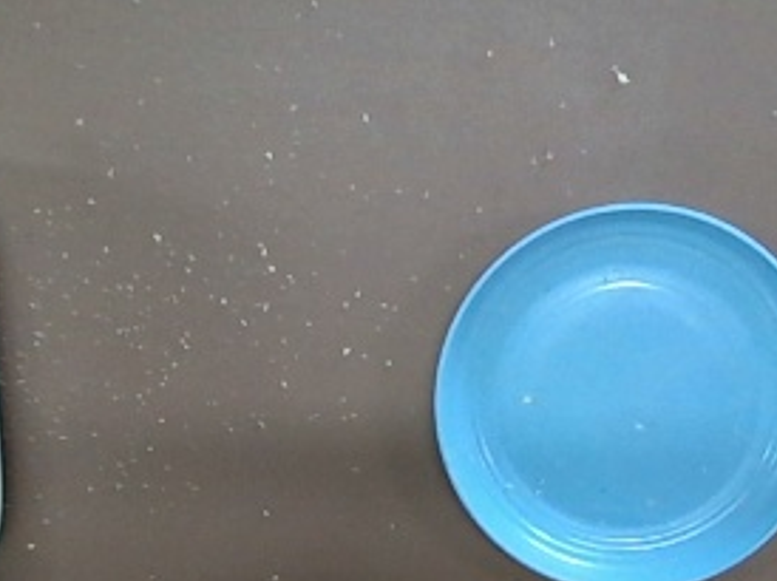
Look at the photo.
Query: Would the NumPy slice img[:, img.shape[1] // 2:] include the blue plate near (633, 384)?
(A) yes
(B) no
Result: A
Query: If arms enter from the left and right edges of the photo and the nearer arm always does the grasp, should the left arm take the blue plate near (633, 384)?
(A) no
(B) yes
Result: A
